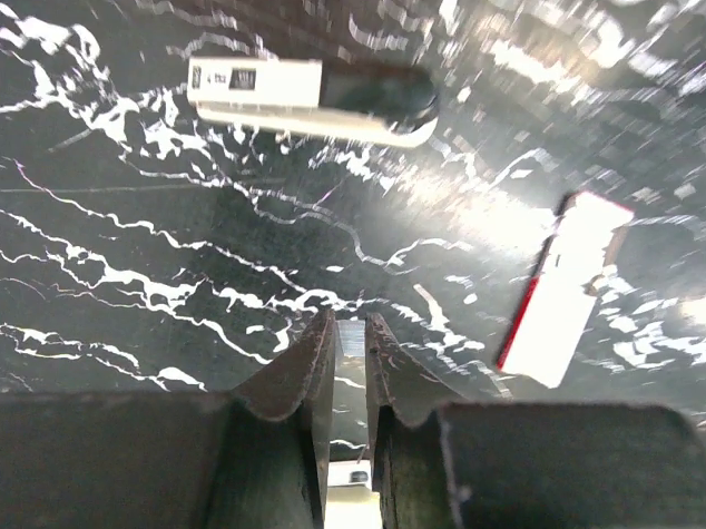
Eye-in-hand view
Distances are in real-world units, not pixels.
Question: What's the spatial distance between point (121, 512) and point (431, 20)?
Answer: 0.315 m.

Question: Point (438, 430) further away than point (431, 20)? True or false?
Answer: False.

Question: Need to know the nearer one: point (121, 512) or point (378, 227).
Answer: Point (121, 512).

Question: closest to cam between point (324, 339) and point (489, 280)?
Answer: Point (324, 339).

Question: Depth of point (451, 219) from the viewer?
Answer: 0.294 m.

